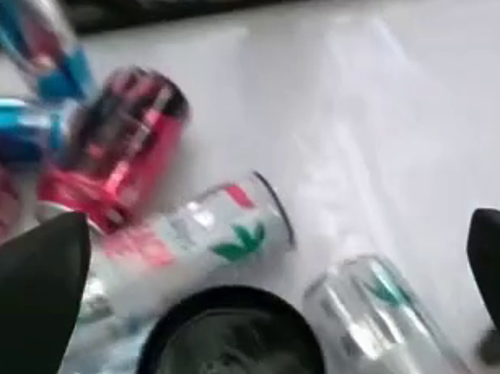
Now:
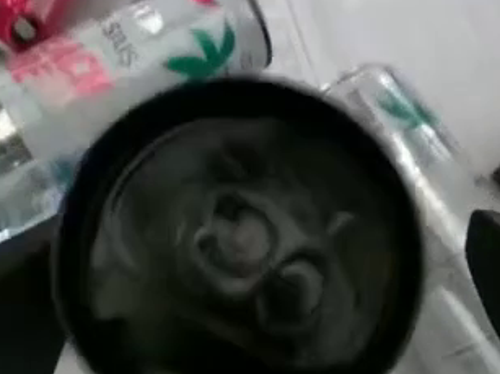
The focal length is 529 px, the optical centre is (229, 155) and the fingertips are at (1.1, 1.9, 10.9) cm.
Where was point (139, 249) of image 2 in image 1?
out of view
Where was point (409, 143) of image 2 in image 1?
[393, 320]
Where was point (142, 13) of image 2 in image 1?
[198, 211]
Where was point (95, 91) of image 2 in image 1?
[161, 267]
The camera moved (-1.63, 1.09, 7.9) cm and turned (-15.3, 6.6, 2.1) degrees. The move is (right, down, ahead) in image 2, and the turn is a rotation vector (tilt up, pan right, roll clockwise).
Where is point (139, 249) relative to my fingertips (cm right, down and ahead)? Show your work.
Same point in image 1: out of view, so can't triangulate
Depth ≈ 9.0 cm
Right of the camera = (x - centre x) × depth / focal length = (139 - 229) × 9.0 / 529 = -1.5 cm
Down from the camera = (y - centre y) × depth / focal length = (249 - 155) × 9.0 / 529 = 1.6 cm
Offset = (right, down, depth) - fingertips = (-1.5, 1.6, 9.0) - (1.1, 1.9, 10.9) = (-2.6, -0.3, -1.9) cm
Is that point where the fingertips would close? maybe
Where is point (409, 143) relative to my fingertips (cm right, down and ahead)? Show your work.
Same point in image 1: (393, 320)
Lens distortion: small
With the camera's turn undone = (393, 320) rotated by (15.3, -6.6, -2.1) degrees = (325, 167)
Disparity in x = 325 - 409 = -84 px
Pixels from centre = 325 - 229 = 96 px
Depth = (focal length × move right - pixels from centre × move ahead) / disparity = (529 × (-1.63) - 96 × 7.9) / (-84) = (-862.27 - 758.4) / (-84) = -1620.67 / (-84) = 19.3 cm
Right of the camera = (x - centre x) × depth / focal length = (409 - 229) × 19.3 / 529 = 6.6 cm
Down from the camera = (y - centre y) × depth / focal length = (143 - 155) × 19.3 / 529 = -0.4 cm
Offset = (right, down, depth) - fingertips = (6.6, -0.4, 19.3) - (1.1, 1.9, 10.9) = (5.5, -2.3, 8.4) cm
Is that point where the fingertips would close? no
